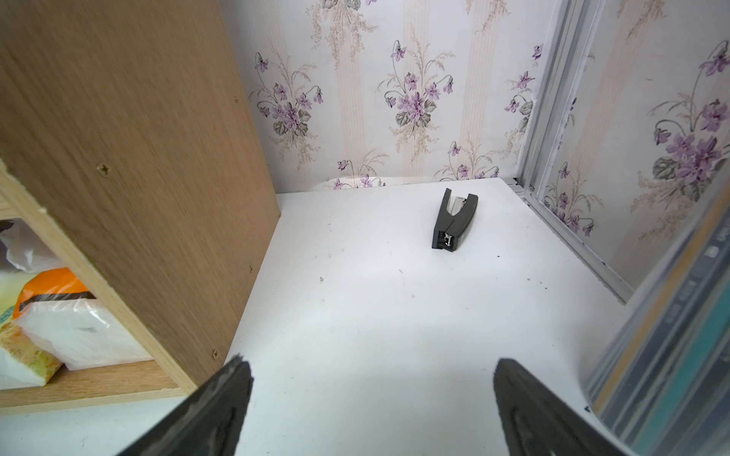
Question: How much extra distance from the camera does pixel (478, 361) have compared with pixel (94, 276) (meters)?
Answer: 0.082 m

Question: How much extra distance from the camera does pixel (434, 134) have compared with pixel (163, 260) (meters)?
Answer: 0.299 m

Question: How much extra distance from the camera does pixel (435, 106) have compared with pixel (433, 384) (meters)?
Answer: 0.243 m

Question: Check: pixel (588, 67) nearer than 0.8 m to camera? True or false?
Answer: true

